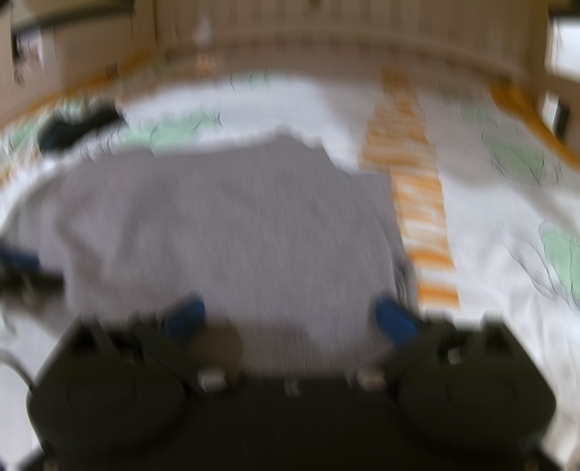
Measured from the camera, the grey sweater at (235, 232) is 186 mm away.
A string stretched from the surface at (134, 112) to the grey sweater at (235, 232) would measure 654 mm.
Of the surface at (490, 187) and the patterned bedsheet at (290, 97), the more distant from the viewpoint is the patterned bedsheet at (290, 97).
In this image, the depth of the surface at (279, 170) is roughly 226 mm.
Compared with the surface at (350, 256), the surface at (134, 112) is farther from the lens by 418 mm.
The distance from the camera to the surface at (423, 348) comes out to 66 mm.
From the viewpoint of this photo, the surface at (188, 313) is 108 mm away.
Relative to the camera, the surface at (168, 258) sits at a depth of 169 mm.
